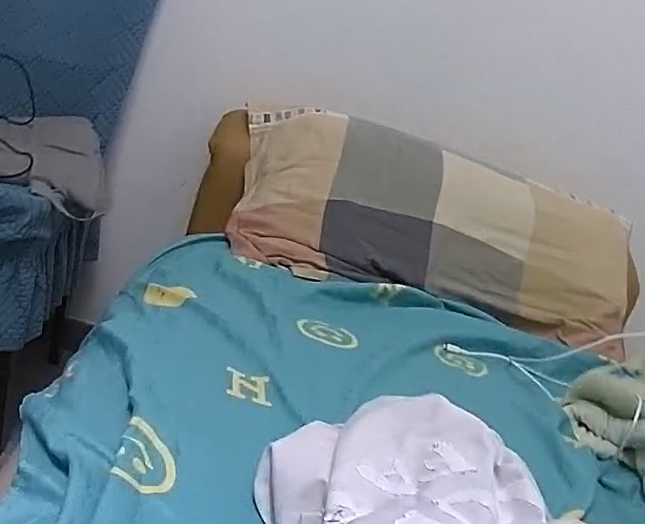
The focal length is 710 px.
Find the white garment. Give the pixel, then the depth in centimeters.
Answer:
(425, 482), 43.2 centimeters

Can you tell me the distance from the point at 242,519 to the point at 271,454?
5.0 centimetres

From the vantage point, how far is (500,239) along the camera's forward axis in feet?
3.741

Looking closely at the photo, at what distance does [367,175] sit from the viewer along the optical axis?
113.8cm

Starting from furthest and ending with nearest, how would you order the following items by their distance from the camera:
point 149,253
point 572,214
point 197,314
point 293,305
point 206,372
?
point 149,253, point 572,214, point 293,305, point 197,314, point 206,372

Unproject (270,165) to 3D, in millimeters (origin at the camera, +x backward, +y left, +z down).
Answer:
(-1165, 88, -160)

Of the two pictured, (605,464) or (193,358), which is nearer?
(193,358)

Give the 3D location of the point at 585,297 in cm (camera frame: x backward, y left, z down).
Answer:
(-115.6, -44.6, 5.4)

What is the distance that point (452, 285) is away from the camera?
1074 mm

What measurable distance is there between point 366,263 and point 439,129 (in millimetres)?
413

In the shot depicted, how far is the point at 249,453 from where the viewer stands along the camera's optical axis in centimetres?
54.0

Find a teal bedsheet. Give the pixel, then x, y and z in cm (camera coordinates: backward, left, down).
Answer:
(205,398), at (-60.1, 10.2, 11.5)

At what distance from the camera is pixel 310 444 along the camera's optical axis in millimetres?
483

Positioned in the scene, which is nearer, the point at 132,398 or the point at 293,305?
the point at 132,398

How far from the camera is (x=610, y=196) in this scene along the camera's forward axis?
135.7cm

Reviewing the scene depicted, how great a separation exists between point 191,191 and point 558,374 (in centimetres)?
77.4

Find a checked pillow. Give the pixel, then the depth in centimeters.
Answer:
[433,207], 112.8 centimeters

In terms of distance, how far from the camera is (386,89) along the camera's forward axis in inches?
51.77

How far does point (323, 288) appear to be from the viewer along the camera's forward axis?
957 millimetres

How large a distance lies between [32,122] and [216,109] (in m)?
0.350
